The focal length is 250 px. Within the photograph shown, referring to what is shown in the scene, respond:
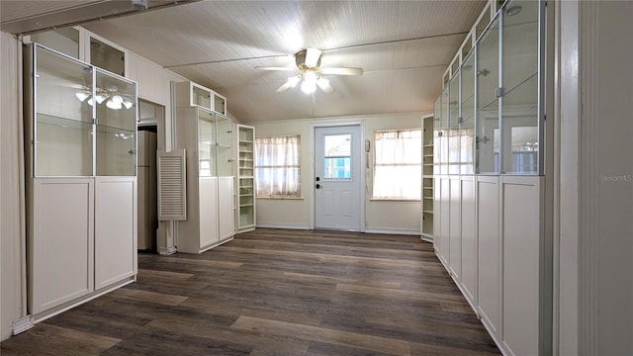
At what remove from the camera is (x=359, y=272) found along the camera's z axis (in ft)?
9.03

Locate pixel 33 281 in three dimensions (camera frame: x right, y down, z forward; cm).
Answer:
(-200, 73, 175)

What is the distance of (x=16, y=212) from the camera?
1.68 m

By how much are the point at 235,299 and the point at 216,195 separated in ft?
6.42

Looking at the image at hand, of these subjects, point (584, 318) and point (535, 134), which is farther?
point (535, 134)

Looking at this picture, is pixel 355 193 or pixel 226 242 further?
pixel 355 193

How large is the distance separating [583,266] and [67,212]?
9.73 feet

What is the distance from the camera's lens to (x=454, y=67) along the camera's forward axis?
9.29 ft

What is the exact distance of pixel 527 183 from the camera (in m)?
1.19

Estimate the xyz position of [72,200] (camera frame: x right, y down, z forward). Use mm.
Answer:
(-1954, 178, 1986)

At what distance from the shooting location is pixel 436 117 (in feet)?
11.2

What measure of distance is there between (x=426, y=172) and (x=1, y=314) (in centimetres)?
473

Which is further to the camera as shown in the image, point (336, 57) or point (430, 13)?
point (336, 57)

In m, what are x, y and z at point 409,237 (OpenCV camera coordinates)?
(1.61, 1.03, 4.28)

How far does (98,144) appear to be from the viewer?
239 cm

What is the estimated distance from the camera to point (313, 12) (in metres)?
2.31

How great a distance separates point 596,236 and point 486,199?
1.07 metres

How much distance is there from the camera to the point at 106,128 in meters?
2.48

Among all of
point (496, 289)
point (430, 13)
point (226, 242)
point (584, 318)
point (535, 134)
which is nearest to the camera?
point (584, 318)

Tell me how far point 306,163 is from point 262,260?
7.61 feet

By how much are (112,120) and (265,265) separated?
2241 millimetres

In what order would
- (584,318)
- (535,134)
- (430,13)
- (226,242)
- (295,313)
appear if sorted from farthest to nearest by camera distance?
(226,242) → (430,13) → (295,313) → (535,134) → (584,318)

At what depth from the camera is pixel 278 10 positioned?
2.29 metres
